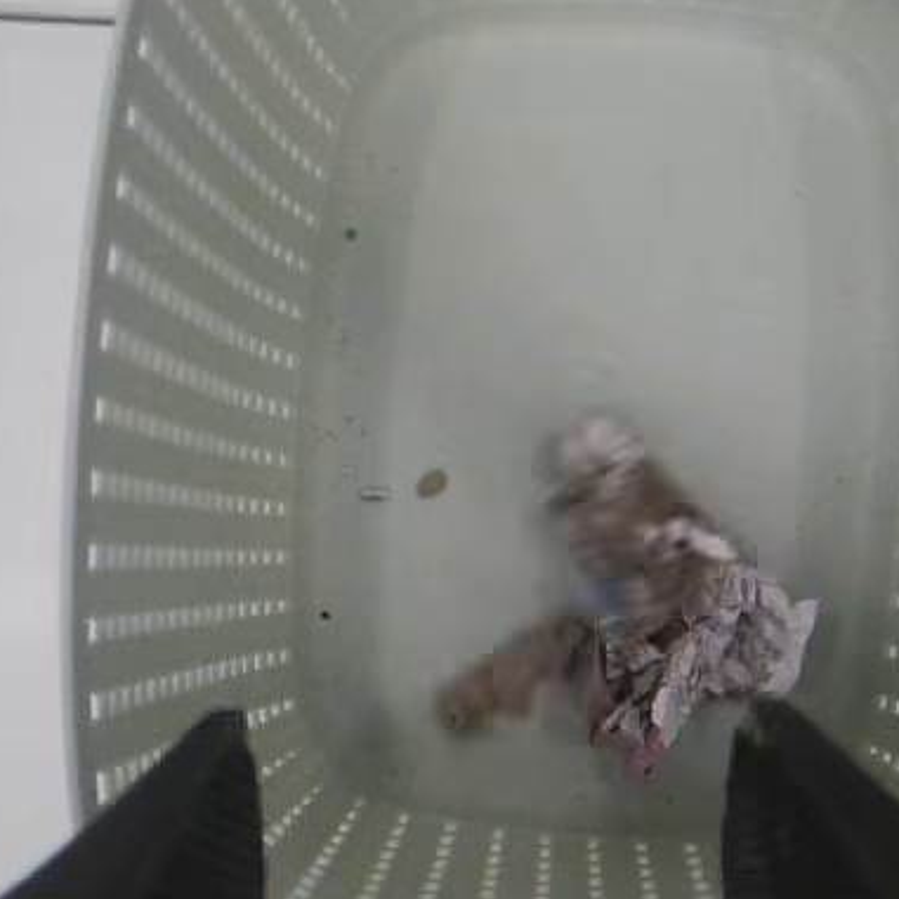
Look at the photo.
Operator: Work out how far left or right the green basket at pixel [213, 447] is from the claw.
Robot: For the green basket at pixel [213, 447]: 4.9 centimeters to the left.
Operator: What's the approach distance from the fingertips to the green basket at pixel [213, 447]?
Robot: Looks like 10.2 centimeters.
